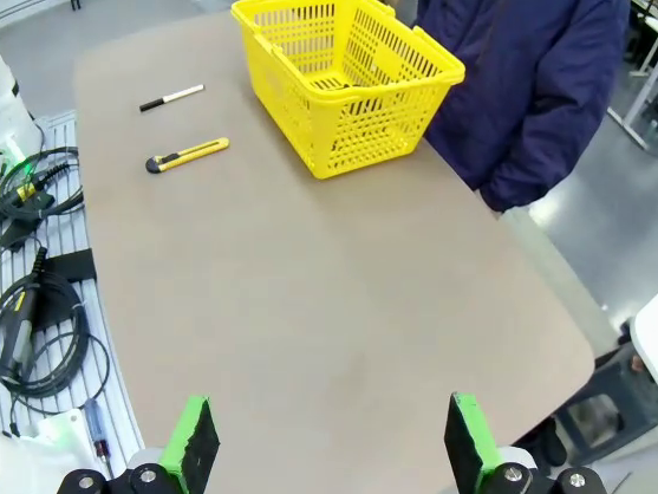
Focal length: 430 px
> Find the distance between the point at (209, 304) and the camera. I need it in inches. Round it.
Roughly 21 in
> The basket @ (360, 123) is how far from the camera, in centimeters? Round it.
Roughly 58 cm
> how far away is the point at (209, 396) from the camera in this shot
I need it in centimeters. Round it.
Roughly 46 cm
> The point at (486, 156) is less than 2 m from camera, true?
Yes
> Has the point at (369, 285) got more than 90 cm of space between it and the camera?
No
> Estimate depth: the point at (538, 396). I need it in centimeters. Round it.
Roughly 50 cm
